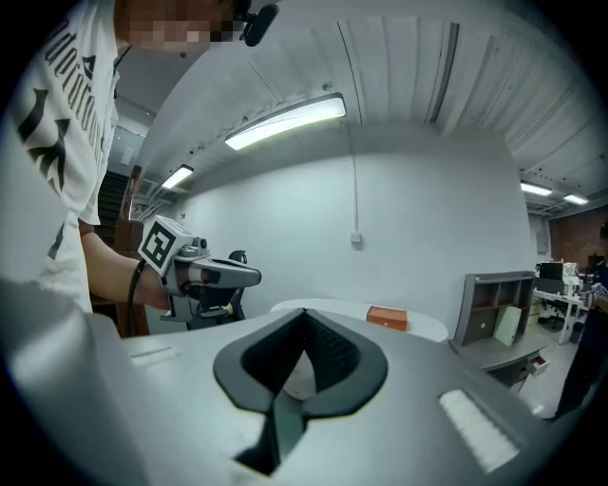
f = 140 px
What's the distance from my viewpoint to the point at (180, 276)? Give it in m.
Its depth is about 0.163 metres.
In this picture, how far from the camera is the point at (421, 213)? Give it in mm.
Close to 1010 millimetres.
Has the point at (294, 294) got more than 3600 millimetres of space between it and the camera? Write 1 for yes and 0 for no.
0
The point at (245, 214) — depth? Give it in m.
It's about 1.846 metres away.
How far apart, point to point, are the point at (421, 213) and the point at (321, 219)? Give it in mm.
My estimate is 918 millimetres.
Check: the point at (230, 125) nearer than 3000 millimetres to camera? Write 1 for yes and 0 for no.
1
